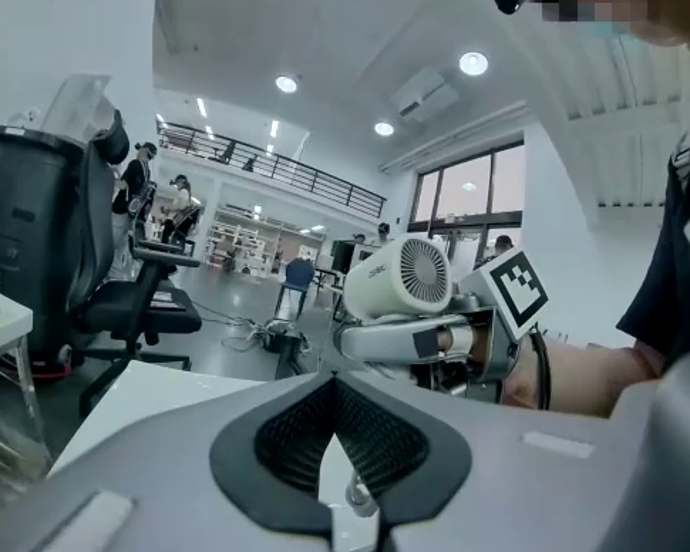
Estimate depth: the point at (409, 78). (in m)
Around 3.52 metres.
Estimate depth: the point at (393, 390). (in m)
Around 0.09 metres.
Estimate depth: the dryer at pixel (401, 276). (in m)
Around 0.16 metres.
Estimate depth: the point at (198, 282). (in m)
Around 3.04 metres.
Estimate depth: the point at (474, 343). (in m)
Around 0.15 metres.
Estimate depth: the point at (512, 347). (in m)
Around 0.14 metres.
